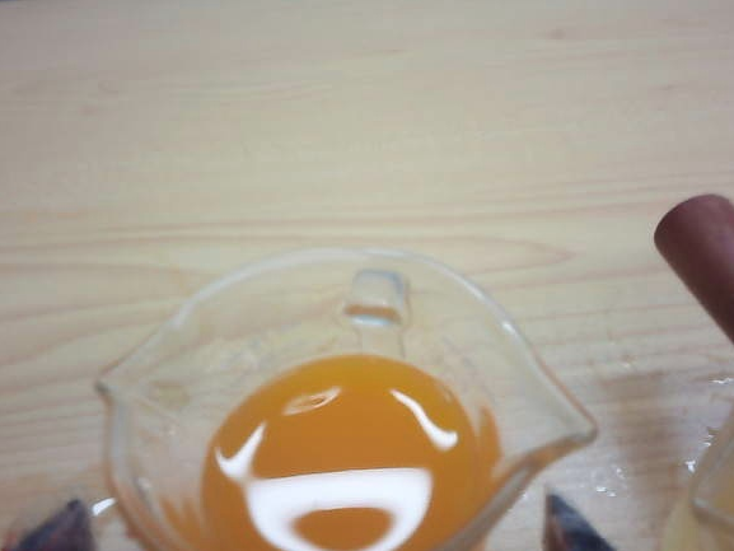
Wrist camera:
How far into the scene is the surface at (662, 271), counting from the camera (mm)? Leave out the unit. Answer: 184
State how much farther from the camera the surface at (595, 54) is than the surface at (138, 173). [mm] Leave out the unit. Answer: 59
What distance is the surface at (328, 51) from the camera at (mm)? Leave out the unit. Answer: 343
